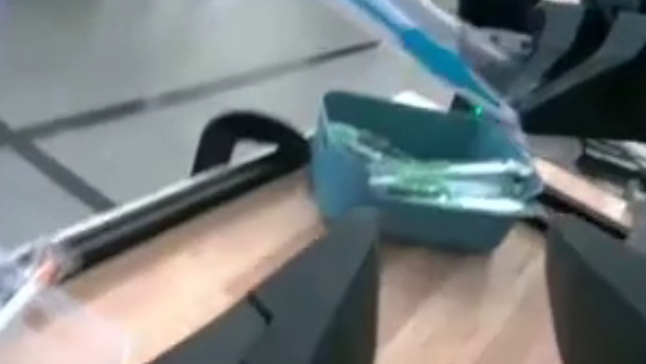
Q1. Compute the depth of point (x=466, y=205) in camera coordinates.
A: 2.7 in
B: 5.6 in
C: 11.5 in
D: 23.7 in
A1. D

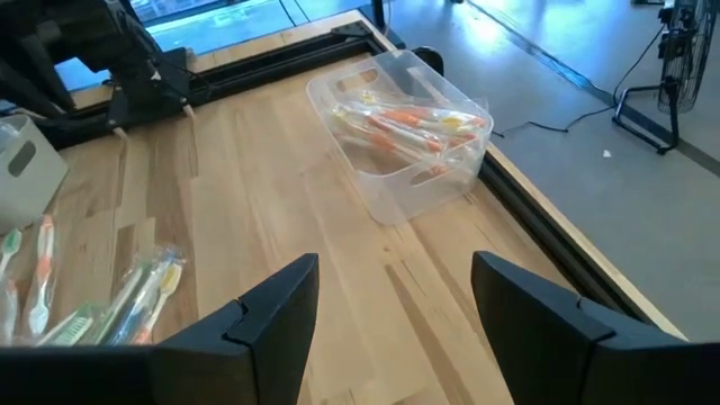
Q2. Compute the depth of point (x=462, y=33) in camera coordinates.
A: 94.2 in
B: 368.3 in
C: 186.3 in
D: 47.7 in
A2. A

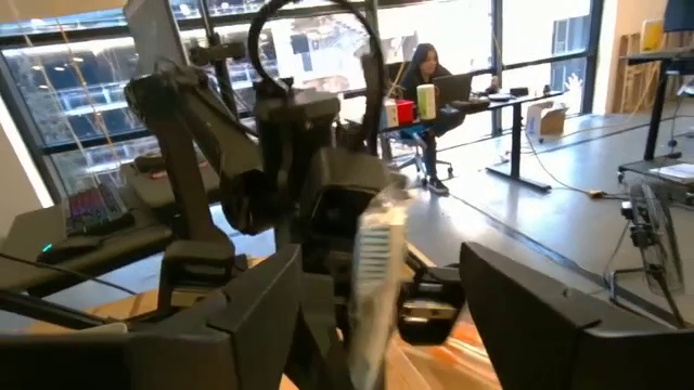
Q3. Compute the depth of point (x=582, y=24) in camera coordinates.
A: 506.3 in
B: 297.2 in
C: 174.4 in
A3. C

